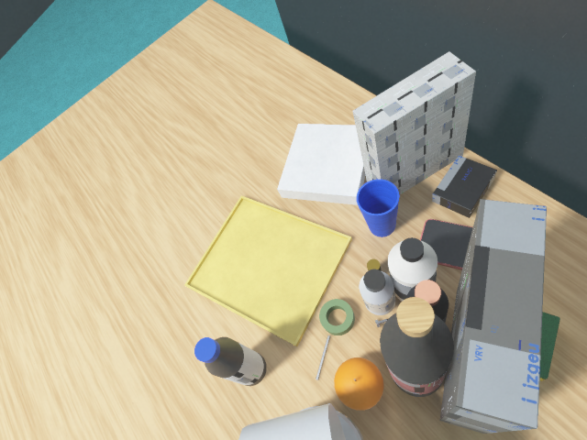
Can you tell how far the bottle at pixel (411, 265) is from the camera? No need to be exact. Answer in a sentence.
I'd estimate 534 millimetres.
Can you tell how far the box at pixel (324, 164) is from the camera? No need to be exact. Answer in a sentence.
I'd estimate 766 millimetres.
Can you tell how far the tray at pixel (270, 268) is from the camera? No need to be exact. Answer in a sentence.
I'd estimate 726 millimetres.
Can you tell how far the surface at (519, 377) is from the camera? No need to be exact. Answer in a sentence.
I'd estimate 307 millimetres.
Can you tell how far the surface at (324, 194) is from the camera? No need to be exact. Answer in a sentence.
I'd estimate 739 millimetres.
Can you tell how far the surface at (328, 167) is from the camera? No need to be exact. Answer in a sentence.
I'd estimate 760 millimetres.
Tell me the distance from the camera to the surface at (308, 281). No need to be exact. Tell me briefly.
694 millimetres from the camera.
